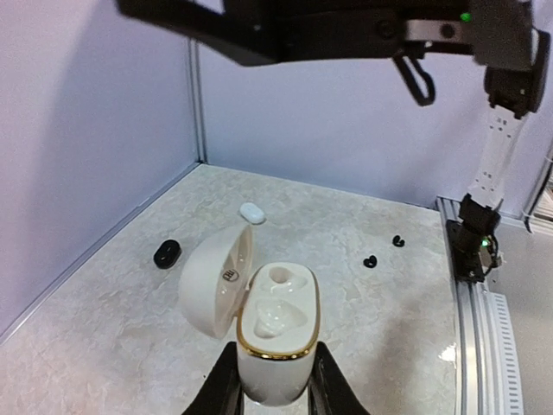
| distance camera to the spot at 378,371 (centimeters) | 35.4 |
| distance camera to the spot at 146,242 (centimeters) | 57.7 |
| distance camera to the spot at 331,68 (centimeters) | 66.5 |
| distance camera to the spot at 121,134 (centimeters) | 60.0 |
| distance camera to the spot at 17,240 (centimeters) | 38.7 |
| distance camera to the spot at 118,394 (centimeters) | 30.8 |
